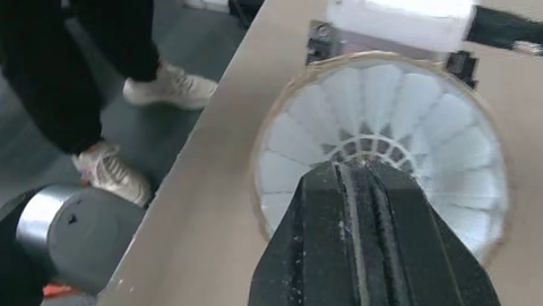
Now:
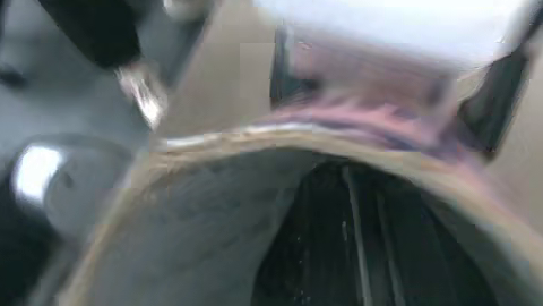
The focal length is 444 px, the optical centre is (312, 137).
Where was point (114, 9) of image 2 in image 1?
[81, 92]
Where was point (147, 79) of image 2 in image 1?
[105, 158]
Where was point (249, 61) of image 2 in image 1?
[256, 96]
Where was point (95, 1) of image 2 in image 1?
[64, 84]
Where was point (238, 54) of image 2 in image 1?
[246, 91]
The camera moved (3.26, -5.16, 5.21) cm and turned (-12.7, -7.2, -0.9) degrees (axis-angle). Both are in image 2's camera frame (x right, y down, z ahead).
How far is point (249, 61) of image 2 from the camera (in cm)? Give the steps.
In image 1: (256, 96)
Lens distortion: small
Corrected for the turn = (256, 96) rotated by (12.7, 7.2, 0.9) degrees = (312, -7)
Parallax in y = -7 - 61 = -68 px
Pixels from centre = -7 - 137 = -144 px
Depth = (focal length · move down - pixels from centre · move ahead) / parallax = (444 · (-5.16) - (-144) · 5.21) / (-68) = (-2291.04 - (-750.24)) / (-68) = -1540.8 / (-68) = 22.7 cm
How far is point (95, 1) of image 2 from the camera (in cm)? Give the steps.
In image 1: (64, 84)
Lens distortion: small
Corrected for the turn = (64, 84) rotated by (12.7, 7.2, 0.9) degrees = (124, -17)
Parallax in x = 124 - 95 = 29 px
Pixels from centre = 124 - 312 = -188 px
Depth = (focal length · move right - pixels from centre · move ahead) / parallax = (444 · 3.26 - (-188) · 5.21) / 29 = (1447.44 - (-979.48)) / 29 = 2426.92 / 29 = 83.7 cm
